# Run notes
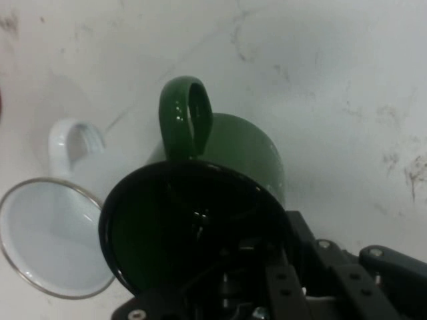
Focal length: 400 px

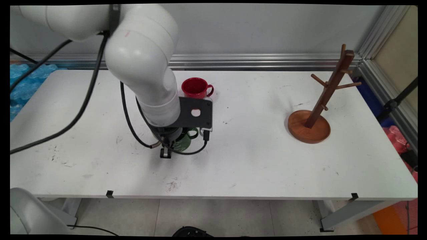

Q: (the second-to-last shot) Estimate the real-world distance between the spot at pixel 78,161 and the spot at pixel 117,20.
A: 10.7 cm.
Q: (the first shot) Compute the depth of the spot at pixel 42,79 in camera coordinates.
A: 31.1 cm.
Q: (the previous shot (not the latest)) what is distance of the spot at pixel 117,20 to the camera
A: 28.3 cm.
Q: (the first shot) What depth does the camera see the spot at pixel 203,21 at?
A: 27.1 cm.
